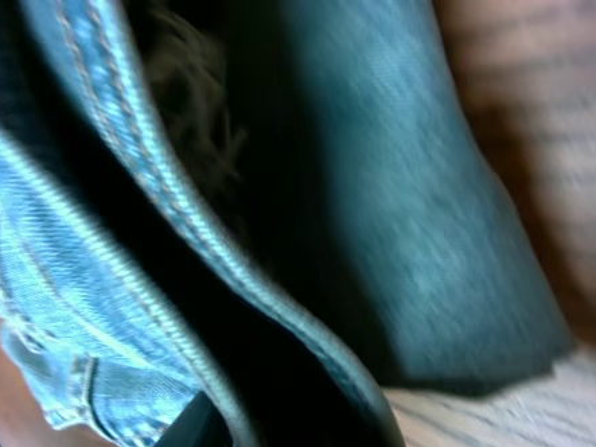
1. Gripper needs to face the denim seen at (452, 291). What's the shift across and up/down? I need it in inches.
1.4 to the right, 1.0 up
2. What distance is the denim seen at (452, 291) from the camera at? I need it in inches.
3.4
